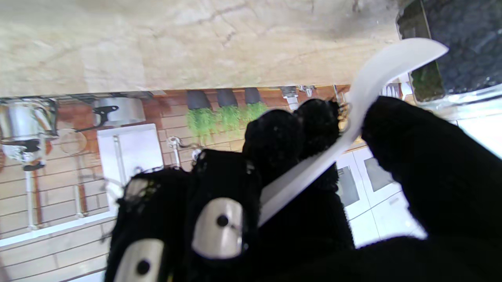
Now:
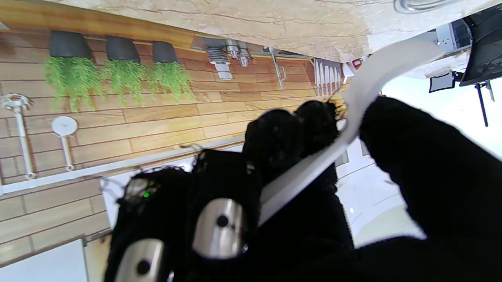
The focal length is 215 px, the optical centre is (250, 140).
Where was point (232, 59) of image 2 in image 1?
[299, 92]
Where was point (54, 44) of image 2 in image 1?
[190, 101]
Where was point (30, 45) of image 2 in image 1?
[178, 103]
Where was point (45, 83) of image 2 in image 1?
[187, 128]
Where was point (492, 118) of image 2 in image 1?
out of view
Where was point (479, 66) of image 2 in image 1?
out of view
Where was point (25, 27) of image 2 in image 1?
[174, 92]
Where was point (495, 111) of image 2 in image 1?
out of view
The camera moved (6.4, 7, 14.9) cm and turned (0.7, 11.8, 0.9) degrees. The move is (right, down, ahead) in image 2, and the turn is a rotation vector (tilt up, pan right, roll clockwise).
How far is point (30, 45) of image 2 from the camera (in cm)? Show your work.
In image 1: (178, 103)
Lens distortion: too large to triangulate
Depth by eye ~ 33.1 cm
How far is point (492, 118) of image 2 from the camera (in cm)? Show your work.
In image 1: out of view, so can't triangulate
Depth by eye ~ 207.8 cm
